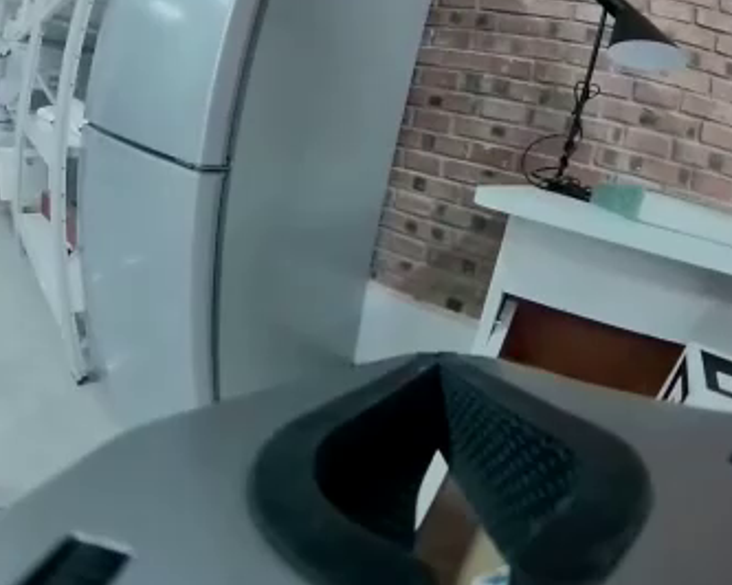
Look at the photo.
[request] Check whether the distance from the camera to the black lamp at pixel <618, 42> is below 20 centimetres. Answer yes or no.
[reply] no
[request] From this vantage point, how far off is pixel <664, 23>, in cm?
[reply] About 40.4 centimetres.
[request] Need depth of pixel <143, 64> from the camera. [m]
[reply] 0.396 metres from the camera.
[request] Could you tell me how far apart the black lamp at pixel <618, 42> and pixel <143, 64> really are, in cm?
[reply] roughly 80.3 centimetres
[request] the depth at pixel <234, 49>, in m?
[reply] Pixel <234, 49> sits about 0.326 metres away.
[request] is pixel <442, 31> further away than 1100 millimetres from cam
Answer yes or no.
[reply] no
